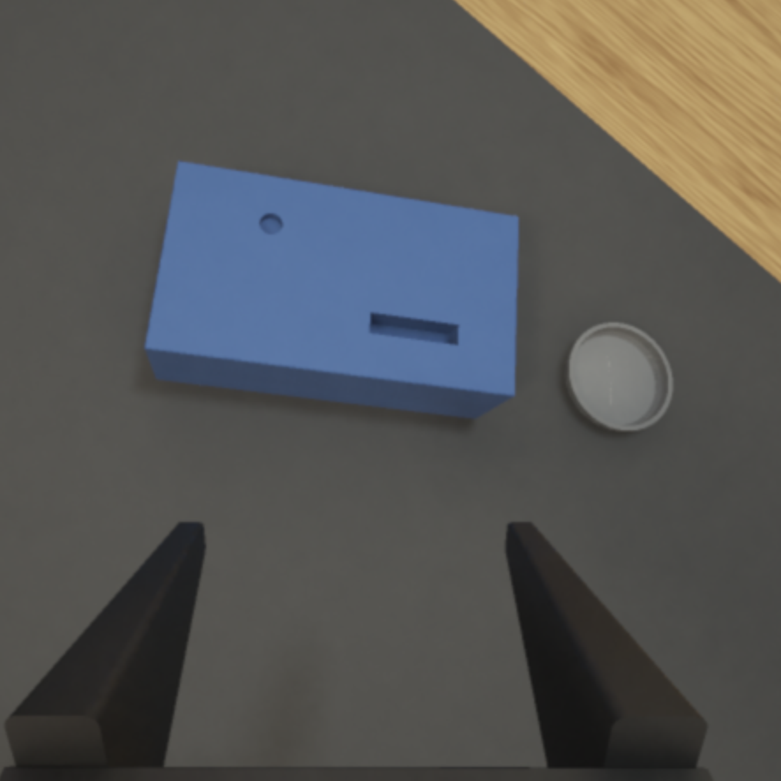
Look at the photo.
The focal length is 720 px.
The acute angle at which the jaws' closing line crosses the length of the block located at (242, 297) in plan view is 5 degrees.
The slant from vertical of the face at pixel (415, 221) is 90 degrees.
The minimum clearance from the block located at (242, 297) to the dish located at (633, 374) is 4 cm.
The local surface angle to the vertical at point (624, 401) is 90 degrees.
